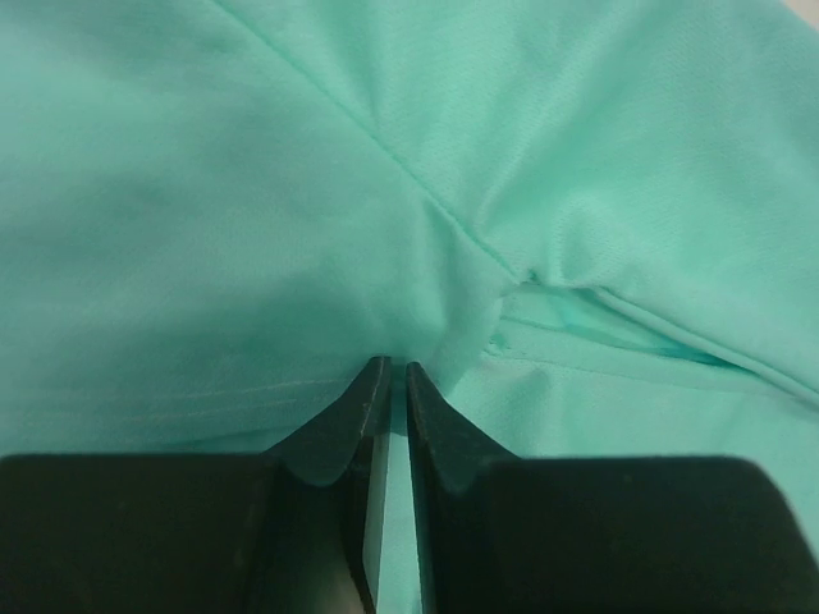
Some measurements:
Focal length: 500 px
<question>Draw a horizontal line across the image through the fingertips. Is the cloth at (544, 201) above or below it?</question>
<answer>above</answer>
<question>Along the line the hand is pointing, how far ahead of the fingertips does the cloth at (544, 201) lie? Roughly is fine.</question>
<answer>0.04 meters</answer>
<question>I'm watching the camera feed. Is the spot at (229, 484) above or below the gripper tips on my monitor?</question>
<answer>below</answer>
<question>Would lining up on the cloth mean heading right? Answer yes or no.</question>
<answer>yes</answer>
